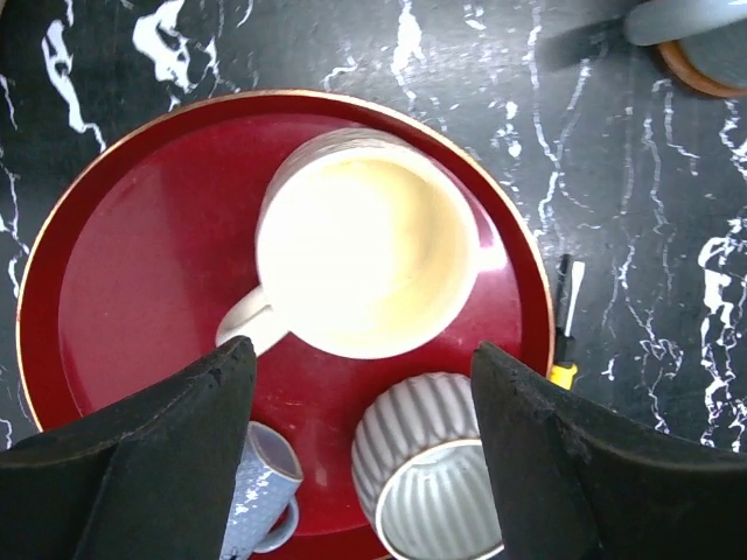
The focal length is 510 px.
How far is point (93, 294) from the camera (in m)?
0.289
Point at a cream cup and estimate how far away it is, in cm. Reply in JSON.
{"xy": [365, 239], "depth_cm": 22.4}
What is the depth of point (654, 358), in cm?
33.8
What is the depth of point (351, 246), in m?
0.224
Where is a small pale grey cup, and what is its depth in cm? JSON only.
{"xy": [270, 471], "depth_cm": 27.8}
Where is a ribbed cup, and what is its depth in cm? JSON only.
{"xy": [413, 490], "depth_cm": 30.6}
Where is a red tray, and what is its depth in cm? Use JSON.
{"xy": [139, 274], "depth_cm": 28.9}
